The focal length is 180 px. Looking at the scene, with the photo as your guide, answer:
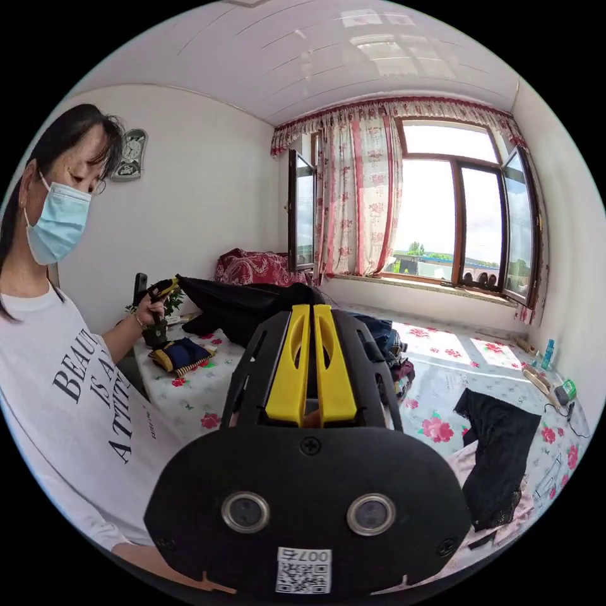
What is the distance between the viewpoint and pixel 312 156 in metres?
1.817

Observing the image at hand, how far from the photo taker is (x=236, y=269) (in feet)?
5.271

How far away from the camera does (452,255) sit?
150.3 centimetres

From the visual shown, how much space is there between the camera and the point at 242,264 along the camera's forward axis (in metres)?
1.590

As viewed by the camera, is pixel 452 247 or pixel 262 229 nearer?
pixel 452 247

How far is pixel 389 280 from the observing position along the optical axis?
177.1cm

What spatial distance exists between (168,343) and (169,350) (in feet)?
0.338

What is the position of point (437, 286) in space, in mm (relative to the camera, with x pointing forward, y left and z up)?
(1574, -1450, 244)

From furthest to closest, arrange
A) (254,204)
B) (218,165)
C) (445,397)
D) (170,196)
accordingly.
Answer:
(254,204)
(218,165)
(170,196)
(445,397)

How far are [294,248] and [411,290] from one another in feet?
4.445

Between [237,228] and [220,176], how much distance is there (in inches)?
25.00

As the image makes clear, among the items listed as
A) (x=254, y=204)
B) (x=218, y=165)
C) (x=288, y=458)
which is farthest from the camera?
(x=254, y=204)

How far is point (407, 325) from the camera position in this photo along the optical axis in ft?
5.117

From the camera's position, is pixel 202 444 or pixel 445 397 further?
pixel 445 397

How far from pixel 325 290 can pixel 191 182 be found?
1917mm

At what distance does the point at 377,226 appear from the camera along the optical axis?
69.76 inches

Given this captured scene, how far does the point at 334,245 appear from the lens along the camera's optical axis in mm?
2057

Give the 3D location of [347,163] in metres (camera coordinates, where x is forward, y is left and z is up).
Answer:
(1.652, -0.535, 1.728)

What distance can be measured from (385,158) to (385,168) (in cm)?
13.4

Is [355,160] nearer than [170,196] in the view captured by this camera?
No

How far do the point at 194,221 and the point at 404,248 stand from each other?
7.462 ft

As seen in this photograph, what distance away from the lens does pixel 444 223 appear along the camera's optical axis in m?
1.435

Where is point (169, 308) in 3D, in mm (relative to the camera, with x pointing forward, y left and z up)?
(1054, 952, 0)
